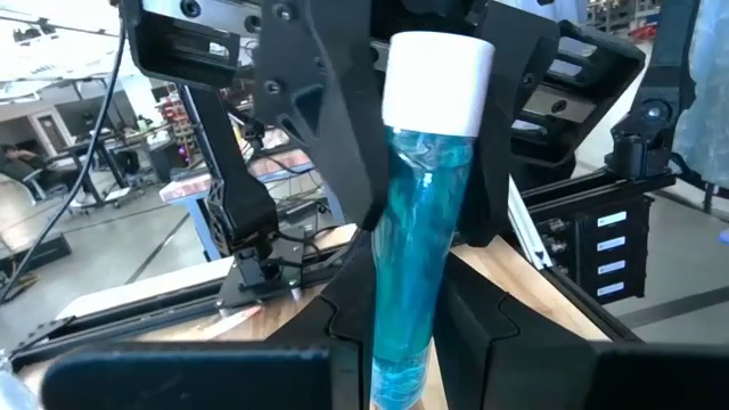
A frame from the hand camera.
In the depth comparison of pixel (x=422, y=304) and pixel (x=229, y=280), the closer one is pixel (x=422, y=304).
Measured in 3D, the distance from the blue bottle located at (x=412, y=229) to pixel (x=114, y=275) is 337.4 cm.
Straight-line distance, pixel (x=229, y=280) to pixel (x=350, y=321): 55.0 cm.
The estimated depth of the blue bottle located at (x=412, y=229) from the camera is 8.1 cm.
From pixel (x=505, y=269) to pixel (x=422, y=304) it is 41.9 cm.
